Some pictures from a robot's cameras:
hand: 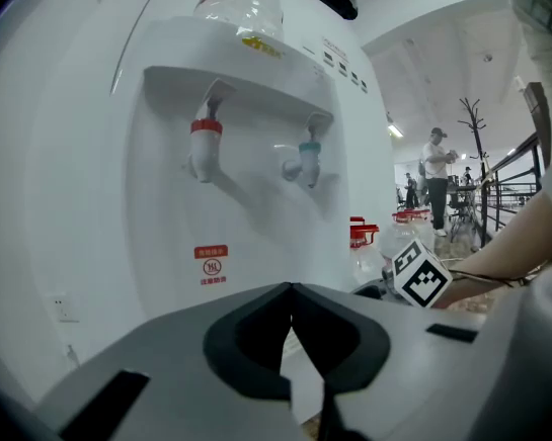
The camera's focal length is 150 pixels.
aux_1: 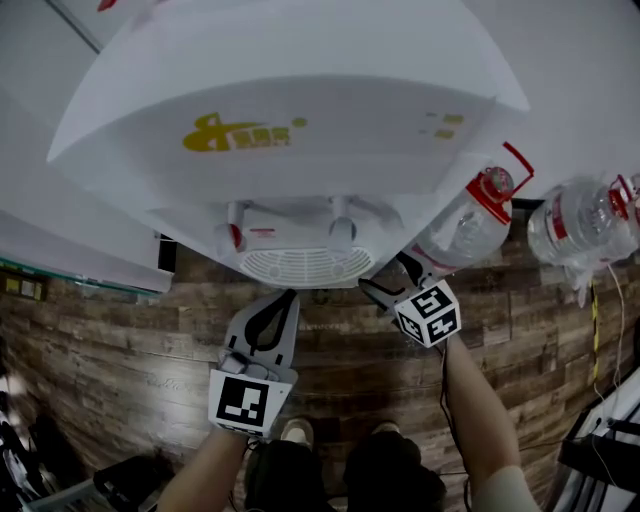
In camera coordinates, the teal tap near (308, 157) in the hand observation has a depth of 16 cm.
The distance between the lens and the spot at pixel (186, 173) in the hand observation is 14 cm.
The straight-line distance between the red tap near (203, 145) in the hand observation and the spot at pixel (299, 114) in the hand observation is 15 cm.
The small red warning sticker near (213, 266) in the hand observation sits 16 cm from the camera.
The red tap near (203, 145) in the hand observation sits 10 cm from the camera.
